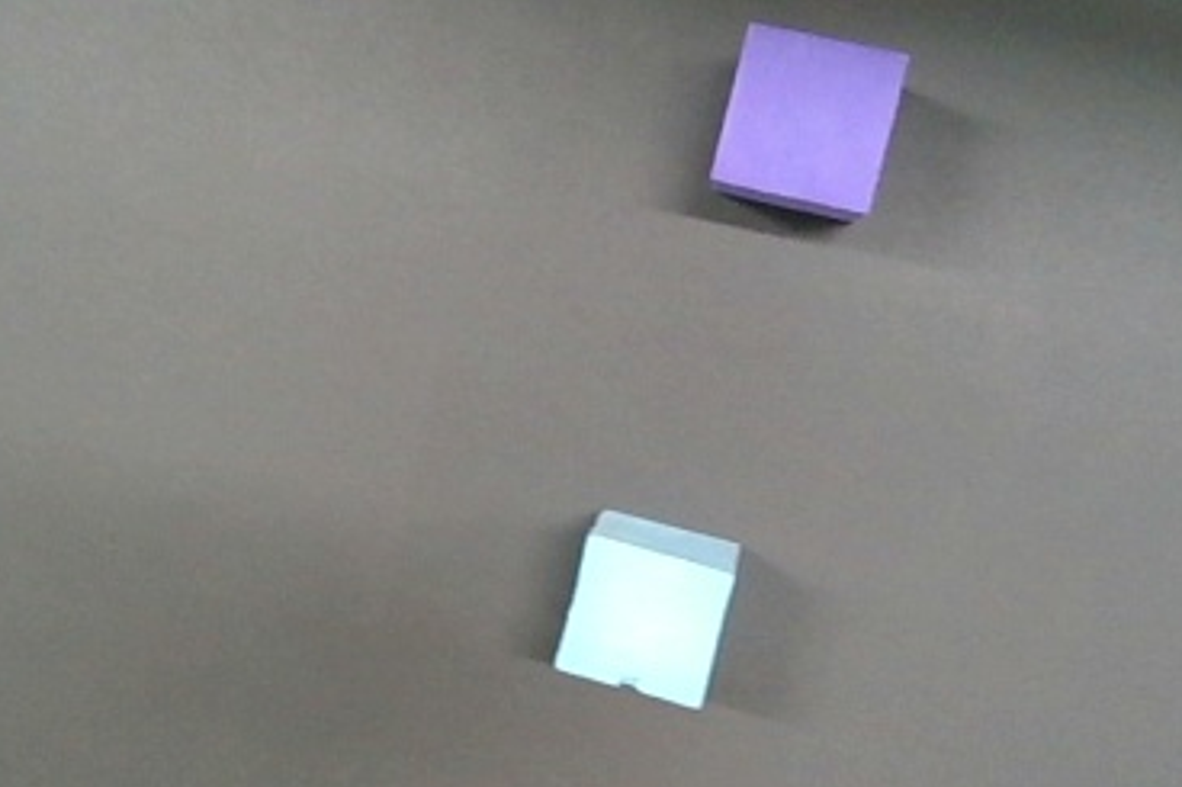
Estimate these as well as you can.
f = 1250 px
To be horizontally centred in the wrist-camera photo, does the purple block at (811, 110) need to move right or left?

Left.

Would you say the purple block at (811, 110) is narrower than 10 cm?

Yes.

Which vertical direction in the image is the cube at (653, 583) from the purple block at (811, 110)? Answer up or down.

Down.

